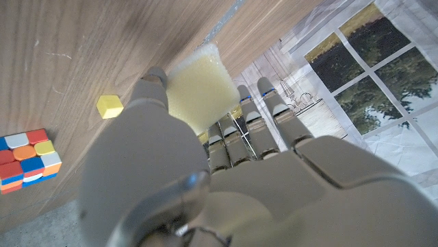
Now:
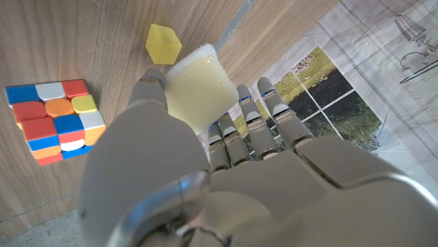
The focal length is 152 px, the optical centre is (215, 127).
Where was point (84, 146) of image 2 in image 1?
[41, 177]
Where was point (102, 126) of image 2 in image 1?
[59, 163]
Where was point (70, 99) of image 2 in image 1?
[33, 145]
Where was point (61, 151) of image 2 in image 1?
[22, 183]
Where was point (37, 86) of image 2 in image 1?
[6, 137]
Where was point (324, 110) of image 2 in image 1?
[245, 136]
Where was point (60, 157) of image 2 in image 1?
[20, 187]
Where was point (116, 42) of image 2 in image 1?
[73, 107]
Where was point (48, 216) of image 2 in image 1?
out of view
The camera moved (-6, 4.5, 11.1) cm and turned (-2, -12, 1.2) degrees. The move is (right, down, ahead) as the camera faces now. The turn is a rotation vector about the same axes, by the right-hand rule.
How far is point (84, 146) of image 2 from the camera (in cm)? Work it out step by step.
Same point in image 1: (41, 177)
Lens distortion: small, but non-square pixels can throw off triangulation
Depth ≈ 16.9 cm
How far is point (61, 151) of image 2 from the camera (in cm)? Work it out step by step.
Same point in image 1: (22, 183)
Lens distortion: small, but non-square pixels can throw off triangulation
Depth ≈ 15.3 cm
